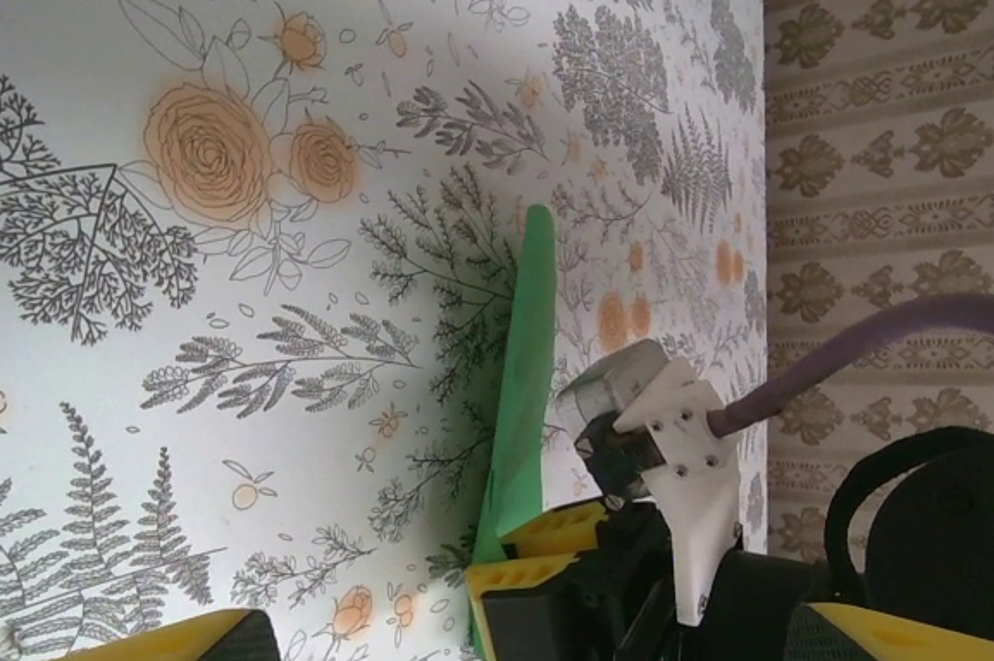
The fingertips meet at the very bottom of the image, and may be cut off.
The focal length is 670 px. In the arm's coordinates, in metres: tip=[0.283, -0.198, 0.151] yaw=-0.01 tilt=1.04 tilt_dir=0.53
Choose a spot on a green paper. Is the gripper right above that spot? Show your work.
Green paper: pixel (514, 493)
Going straight down, the gripper lands at: (88, 534)
Gap right in the picture ≈ 0.174 m
Gap up in the picture ≈ -0.009 m (measured parallel to the ground, though from here the point appears above the landing spot)
Picture right, in the arm's axes = (cos(yaw), sin(yaw)) = (cos(-0.01), sin(-0.01)) = (1.000, -0.010)
Picture up, in the arm's axes = (-sin(yaw), cos(yaw)) = (0.010, 1.000)
Move = gap right × picture right + gap up × picture up = 0.174 × (1.000, -0.010) + (-0.009) × (0.010, 1.000) = (0.174, -0.011) m
Target = tip + move = (0.283, -0.198) + (0.174, -0.011) = (0.457, -0.209) m
Length of the move = √(0.174² + (-0.011)²) = 0.174 m
Lined up (within 0.02 m)? 0.174 ≥ 0.02, so no
